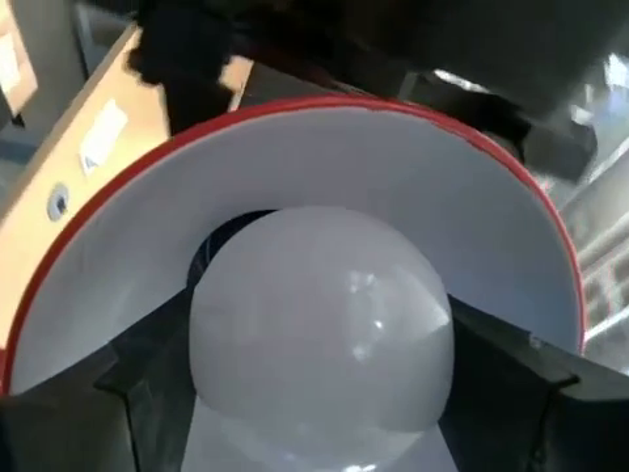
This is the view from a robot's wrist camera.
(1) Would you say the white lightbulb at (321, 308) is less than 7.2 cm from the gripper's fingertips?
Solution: Yes.
